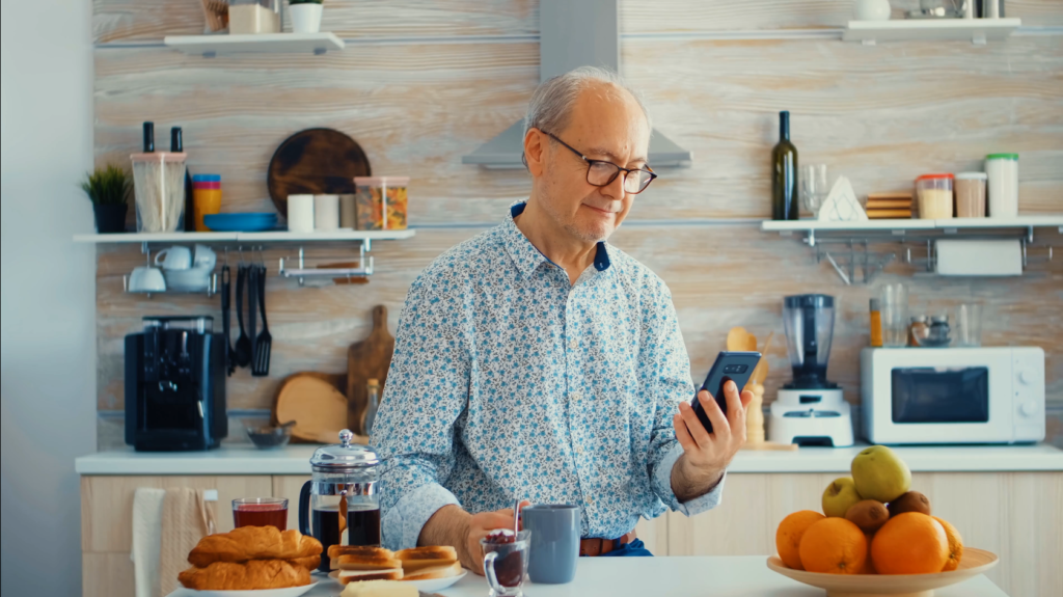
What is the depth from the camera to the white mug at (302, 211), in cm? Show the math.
Edge pixels: (300, 194), (300, 232)
Physical size parallel to the image plane ≈ 12.5 cm
Size in the image = 232 − 194 = 38 px
Focal length ≈ 1030 px
Distance = focal length × physical size / size in the image = 1030 × 12.5 / 38 = 338.8 cm
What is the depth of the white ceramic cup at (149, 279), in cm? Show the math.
Edge pixels: (128, 279), (164, 279)
Physical size parallel to the image plane ≈ 12.1 cm
Size in the image = 164 − 128 = 36 px
Distance = focal length × physical size / size in the image = 1030 × 12.1 / 36 = 346.2 cm
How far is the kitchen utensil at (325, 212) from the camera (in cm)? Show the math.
Edge pixels: (326, 194), (326, 231)
Physical size parallel to the image plane ≈ 12.2 cm
Size in the image = 231 − 194 = 37 px
Distance = focal length × physical size / size in the image = 1030 × 12.2 / 37 = 339.6 cm
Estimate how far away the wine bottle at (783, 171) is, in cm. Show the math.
Edge pixels: (785, 110), (785, 220)
Physical size parallel to the image plane ≈ 35.1 cm
Size in the image = 220 − 110 = 110 px
Distance = focal length × physical size / size in the image = 1030 × 35.1 / 110 = 328.7 cm
